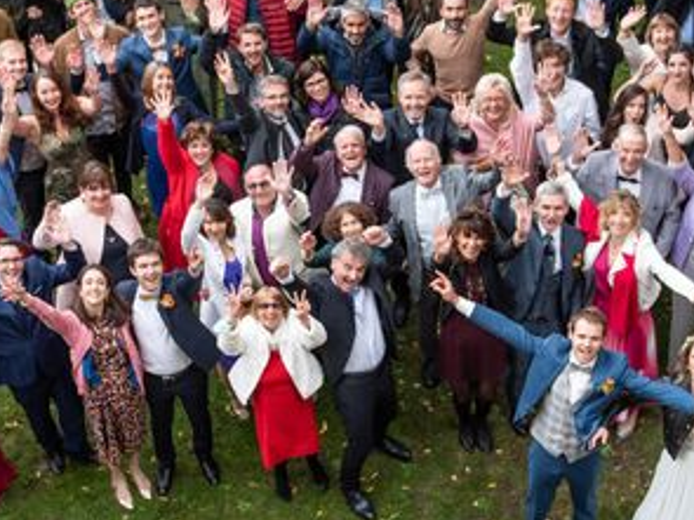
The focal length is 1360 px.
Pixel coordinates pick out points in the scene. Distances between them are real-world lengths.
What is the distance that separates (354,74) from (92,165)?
2364mm

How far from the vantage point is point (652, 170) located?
8.95m

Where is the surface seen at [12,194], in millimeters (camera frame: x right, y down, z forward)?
(-2391, -471, 9701)

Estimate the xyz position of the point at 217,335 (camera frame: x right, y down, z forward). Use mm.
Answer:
(-805, 468, 8441)

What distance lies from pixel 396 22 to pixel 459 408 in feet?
9.78

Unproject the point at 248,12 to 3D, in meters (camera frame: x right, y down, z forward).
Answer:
(-0.80, -1.99, 10.97)

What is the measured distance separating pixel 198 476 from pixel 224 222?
1.89m

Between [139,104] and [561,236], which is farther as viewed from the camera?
[139,104]

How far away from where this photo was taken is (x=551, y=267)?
28.3 ft

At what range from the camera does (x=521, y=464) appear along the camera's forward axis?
9202 mm

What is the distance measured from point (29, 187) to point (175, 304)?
7.75 ft

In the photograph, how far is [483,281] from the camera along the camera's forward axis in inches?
341

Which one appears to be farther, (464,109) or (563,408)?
(464,109)

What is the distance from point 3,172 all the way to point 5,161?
0.11 meters

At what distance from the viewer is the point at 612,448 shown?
366 inches

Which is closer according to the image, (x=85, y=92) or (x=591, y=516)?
(x=591, y=516)

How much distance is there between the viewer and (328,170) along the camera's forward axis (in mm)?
9212

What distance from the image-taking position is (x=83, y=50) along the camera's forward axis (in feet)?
34.5

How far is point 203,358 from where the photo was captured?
8572 millimetres

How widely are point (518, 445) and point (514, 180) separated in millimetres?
1877

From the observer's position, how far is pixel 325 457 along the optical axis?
9433 mm
